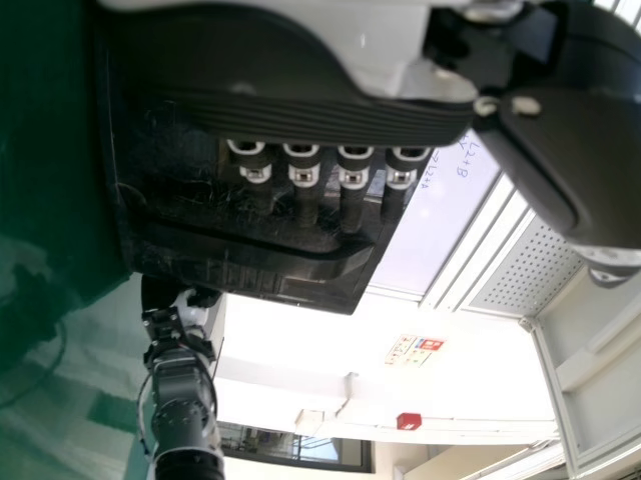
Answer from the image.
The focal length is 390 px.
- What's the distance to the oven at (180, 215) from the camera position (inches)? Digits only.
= 11.9
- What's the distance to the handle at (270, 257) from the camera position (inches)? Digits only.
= 12.0
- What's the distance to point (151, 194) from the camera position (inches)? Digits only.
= 11.6
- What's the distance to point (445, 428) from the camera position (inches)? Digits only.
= 48.5
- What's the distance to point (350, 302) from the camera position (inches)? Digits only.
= 14.6
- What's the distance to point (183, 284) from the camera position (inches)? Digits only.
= 15.4
